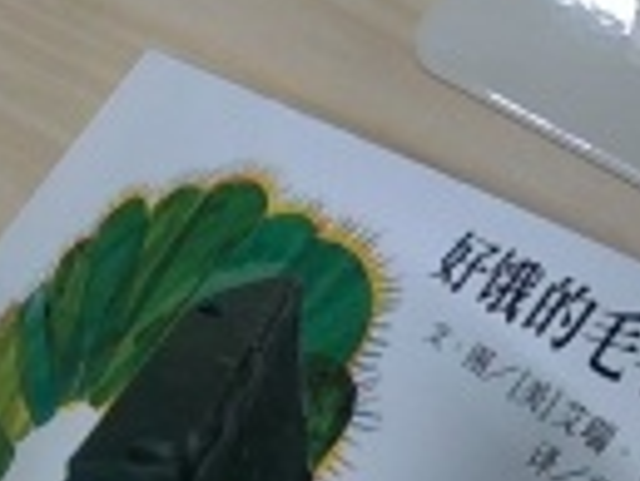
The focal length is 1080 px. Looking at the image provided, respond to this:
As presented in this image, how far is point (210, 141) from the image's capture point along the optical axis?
0.810 feet

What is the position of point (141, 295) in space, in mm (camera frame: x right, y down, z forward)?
(-37, 12, 238)

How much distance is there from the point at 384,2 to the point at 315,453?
10.1 cm

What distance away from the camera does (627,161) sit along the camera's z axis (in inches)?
8.05

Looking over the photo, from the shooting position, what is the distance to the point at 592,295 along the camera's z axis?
19.9cm

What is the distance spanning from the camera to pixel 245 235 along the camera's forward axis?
9.21 inches

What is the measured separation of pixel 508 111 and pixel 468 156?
12mm

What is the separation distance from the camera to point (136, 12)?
0.269m

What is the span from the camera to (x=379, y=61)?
237 millimetres

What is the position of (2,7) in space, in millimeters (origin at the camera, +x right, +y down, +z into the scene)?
(-78, -58, 287)

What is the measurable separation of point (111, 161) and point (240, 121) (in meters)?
0.032

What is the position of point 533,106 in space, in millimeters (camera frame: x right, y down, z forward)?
(44, -27, 217)

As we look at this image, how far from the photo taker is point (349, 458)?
0.679ft

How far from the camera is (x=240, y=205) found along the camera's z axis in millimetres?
237

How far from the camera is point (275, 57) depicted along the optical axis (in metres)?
0.248
